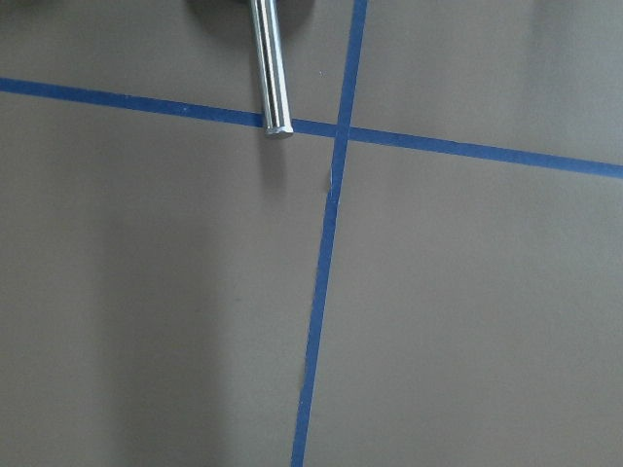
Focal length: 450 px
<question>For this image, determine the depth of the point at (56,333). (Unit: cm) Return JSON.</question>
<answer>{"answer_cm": 34.2}</answer>
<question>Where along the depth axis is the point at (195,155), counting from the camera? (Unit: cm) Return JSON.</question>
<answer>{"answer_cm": 33.7}</answer>
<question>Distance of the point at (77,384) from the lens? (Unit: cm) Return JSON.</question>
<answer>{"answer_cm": 34.6}</answer>
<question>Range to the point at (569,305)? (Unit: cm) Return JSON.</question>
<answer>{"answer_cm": 36.6}</answer>
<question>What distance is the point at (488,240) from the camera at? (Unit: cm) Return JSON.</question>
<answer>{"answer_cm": 35.7}</answer>
